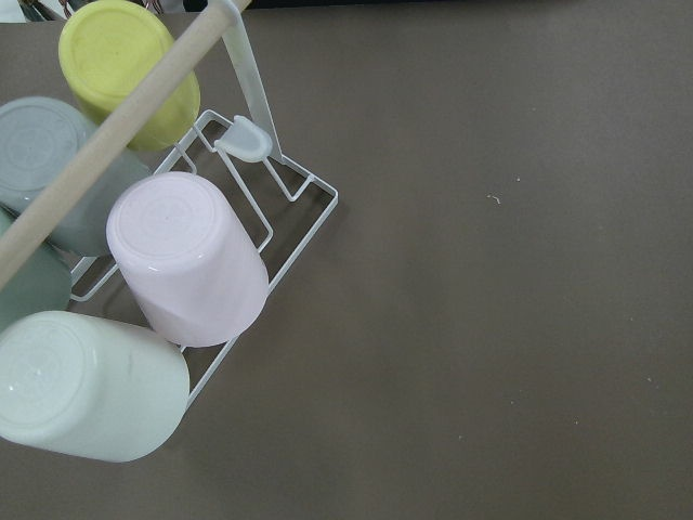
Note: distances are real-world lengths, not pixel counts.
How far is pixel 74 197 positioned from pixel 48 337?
0.063m

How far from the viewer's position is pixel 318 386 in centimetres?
36.8

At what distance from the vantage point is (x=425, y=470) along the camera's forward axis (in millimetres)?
355

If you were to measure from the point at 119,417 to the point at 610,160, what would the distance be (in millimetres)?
403

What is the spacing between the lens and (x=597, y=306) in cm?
38.6

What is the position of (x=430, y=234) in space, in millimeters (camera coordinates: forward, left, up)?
(398, -66, 22)

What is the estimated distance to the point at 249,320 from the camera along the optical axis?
0.961ft

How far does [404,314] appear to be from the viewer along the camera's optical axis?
38.3 centimetres

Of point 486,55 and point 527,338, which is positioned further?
point 486,55

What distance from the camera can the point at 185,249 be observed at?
229mm

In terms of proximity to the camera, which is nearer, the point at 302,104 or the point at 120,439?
the point at 120,439

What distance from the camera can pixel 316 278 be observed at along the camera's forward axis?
388 mm

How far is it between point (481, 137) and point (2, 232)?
342 millimetres

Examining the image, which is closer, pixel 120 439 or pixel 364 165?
pixel 120 439

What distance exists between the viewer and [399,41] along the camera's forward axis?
0.442 meters

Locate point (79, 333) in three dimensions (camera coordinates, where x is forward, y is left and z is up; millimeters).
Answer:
(219, 116, -31)

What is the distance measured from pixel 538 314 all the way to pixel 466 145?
0.149 m

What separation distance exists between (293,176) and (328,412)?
0.610 feet

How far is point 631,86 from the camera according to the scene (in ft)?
1.426

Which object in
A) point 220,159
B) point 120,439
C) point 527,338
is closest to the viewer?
point 120,439

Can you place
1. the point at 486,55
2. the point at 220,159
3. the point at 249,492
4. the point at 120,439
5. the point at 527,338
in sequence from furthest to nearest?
the point at 486,55 → the point at 220,159 → the point at 527,338 → the point at 249,492 → the point at 120,439

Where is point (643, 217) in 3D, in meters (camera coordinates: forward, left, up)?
(0.405, -0.239, 0.037)

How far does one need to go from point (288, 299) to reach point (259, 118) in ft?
0.438
